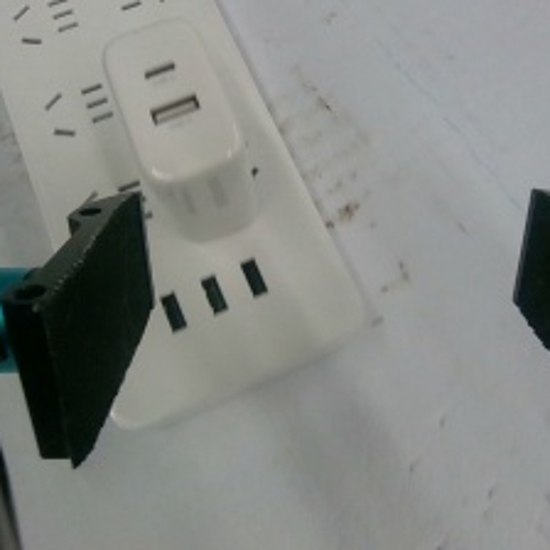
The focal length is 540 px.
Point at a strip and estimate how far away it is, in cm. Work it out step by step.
Position in the image: (263, 330)
Edges: (39, 201), (271, 120)
Size in pixels = sqrt((271 - 39)^2 + (201 - 120)^2) = 246 px
True size ≈ 8.4 cm
Depth = focal length * true size / size in pixels = 540 * 8.4 / 246 = 18.4 cm
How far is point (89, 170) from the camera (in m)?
0.18
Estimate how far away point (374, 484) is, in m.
0.18
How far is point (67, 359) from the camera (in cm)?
7.6
